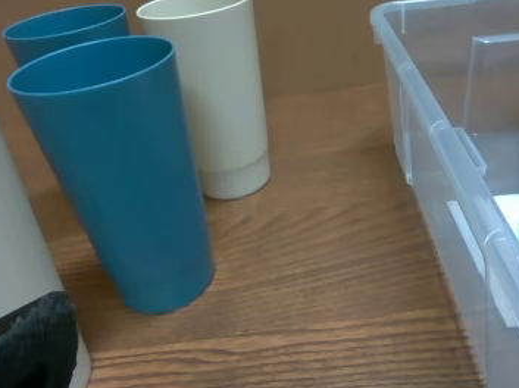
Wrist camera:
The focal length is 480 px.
forward gap from the fingertips along the approach axis to the container at pixel 478,44: 0.362 m.
L/R of the container at pixel 478,44 w.r.t. gripper: Right.
fingertip-to-blue cup at pixel 96,93 distance: 0.182 m.
